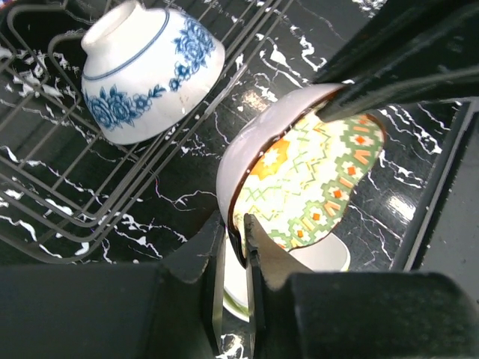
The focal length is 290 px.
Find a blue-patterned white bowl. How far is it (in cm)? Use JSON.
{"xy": [153, 63], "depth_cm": 18.2}
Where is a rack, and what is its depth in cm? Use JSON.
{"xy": [84, 220], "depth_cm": 26.3}
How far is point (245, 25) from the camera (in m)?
0.327
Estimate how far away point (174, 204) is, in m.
0.286
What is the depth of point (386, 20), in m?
0.085
